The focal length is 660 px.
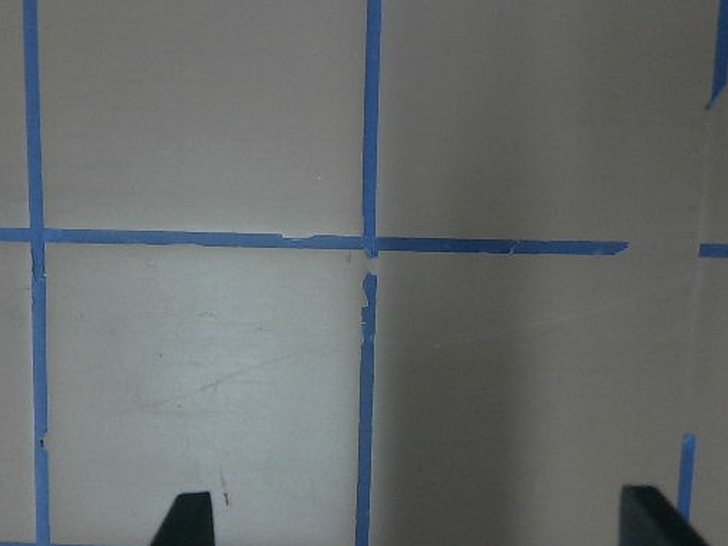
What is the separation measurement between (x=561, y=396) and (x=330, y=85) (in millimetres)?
281

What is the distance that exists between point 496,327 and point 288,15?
267 mm

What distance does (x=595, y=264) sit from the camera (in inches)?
18.94

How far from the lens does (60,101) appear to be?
1.539ft

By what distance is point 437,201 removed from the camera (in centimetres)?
47.6

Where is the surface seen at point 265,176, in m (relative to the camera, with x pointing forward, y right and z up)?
(0.475, -0.070, 0.069)

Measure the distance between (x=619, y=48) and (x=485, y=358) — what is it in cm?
24.0

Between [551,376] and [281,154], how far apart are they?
0.254 metres

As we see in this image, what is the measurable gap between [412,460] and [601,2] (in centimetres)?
35.5

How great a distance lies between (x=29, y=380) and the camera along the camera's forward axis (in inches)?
19.37

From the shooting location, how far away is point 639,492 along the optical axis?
0.460 feet

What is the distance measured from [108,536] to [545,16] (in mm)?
498

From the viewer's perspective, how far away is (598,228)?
0.478 m

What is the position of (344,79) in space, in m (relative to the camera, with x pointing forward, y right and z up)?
(0.467, -0.014, 0.136)

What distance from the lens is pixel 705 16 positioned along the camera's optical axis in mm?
461

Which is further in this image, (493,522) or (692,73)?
(493,522)

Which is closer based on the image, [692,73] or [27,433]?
[692,73]

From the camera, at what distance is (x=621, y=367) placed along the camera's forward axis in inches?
19.28

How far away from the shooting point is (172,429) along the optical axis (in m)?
0.496

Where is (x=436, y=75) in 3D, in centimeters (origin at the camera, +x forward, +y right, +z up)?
(46.6, 5.1, 13.9)
